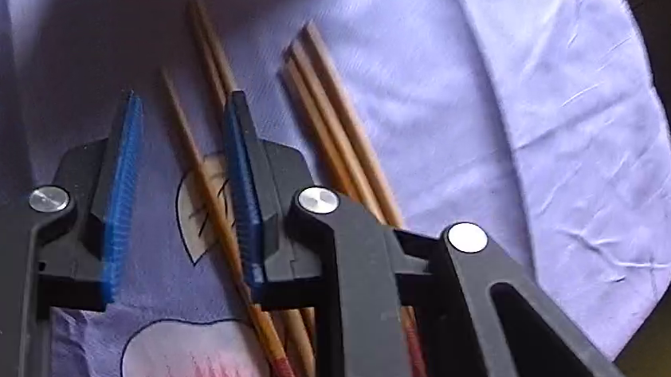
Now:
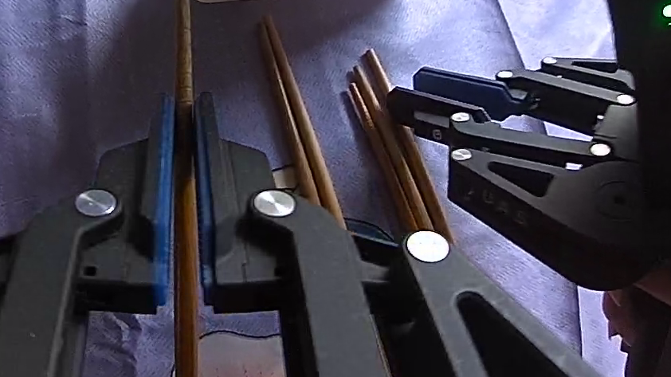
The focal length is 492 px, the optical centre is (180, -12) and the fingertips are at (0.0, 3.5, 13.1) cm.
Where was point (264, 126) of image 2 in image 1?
[198, 113]
